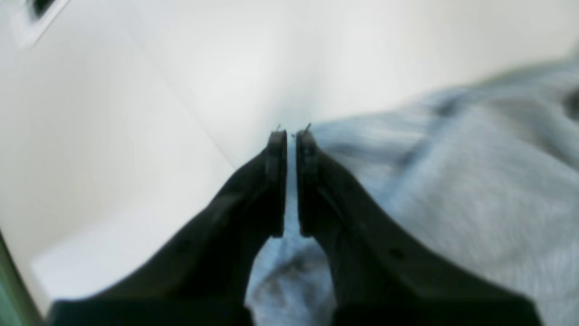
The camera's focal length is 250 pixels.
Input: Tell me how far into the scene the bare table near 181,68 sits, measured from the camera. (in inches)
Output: Roughly 8.8 in.
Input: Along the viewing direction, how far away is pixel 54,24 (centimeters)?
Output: Roughly 24.0 cm.
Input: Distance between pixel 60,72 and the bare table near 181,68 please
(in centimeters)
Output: Roughly 13.1 cm.
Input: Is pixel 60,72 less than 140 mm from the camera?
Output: Nope.
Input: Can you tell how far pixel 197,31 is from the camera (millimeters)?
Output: Roughly 218 mm.
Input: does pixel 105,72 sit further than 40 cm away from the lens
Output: Nope.
